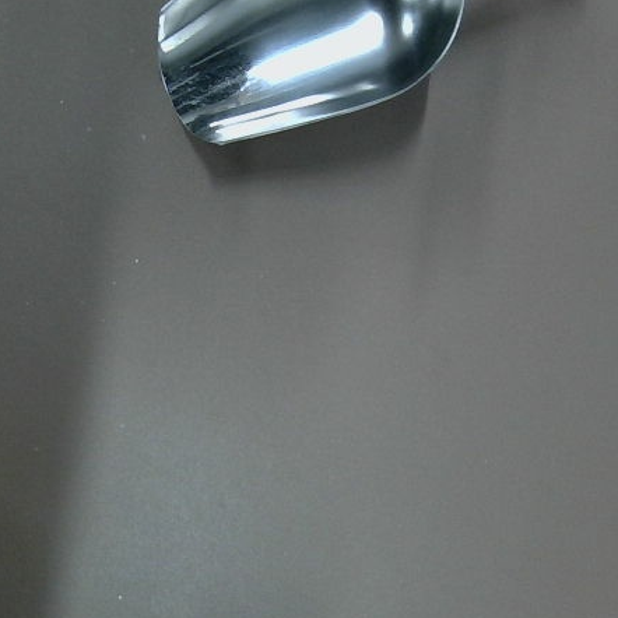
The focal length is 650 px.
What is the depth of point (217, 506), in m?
0.35
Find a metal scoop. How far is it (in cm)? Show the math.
Pixel: (257, 60)
Opposite edges: (161, 65), (432, 65)
Apparent span = 432 − 161 = 271 px
Physical span ≈ 13.0 cm
Depth = focal length × physical span ÷ apparent span = 650 × 13.0 ÷ 271 = 31.2 cm
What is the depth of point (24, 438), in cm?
33.9
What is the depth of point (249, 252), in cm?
34.0
